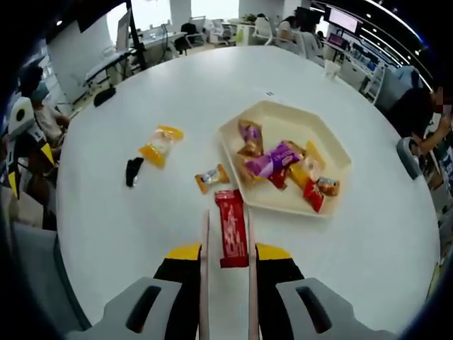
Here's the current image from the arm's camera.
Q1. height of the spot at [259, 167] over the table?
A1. Its height is 1.3 inches.

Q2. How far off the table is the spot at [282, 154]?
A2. Its height is 1.4 inches.

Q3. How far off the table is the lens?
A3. It's 7.1 inches up.

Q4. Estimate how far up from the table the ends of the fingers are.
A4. The drop is 1.7 inches.

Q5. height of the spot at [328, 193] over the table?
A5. It's 0.6 inches up.

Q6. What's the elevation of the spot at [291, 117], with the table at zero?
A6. It's 0.6 inches up.

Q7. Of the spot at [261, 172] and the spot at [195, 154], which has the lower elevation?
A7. It's the spot at [195, 154].

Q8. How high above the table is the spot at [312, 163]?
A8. Its height is 1.1 inches.

